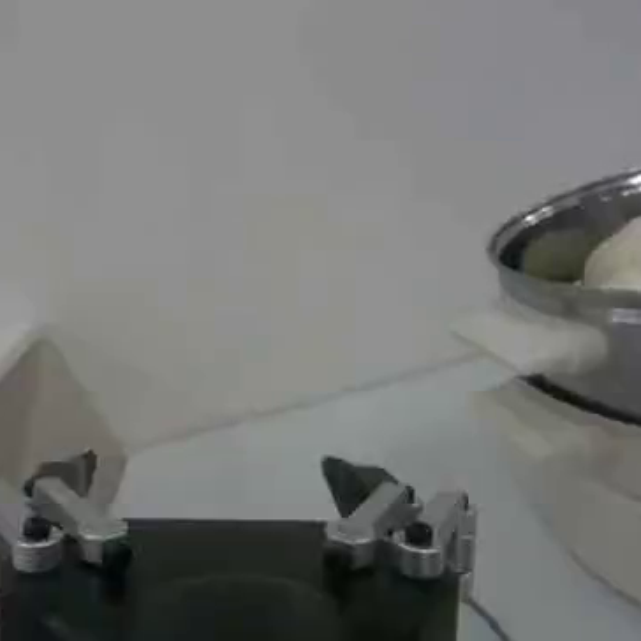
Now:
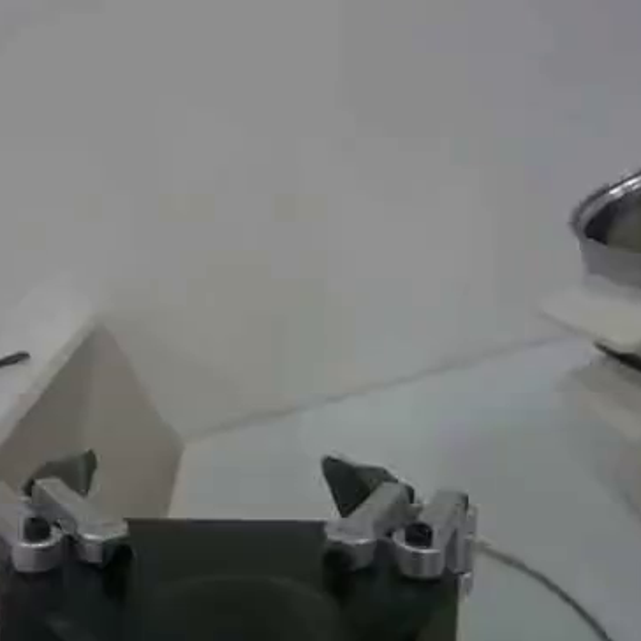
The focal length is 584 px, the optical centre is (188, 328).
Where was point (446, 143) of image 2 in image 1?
[384, 165]
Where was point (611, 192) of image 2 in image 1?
[526, 219]
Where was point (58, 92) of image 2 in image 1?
[5, 100]
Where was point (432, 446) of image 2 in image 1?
[365, 459]
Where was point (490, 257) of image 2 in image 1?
[425, 276]
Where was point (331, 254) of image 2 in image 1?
[274, 269]
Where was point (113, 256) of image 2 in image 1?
[58, 266]
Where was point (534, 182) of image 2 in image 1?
[466, 205]
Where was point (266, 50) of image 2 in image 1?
[212, 67]
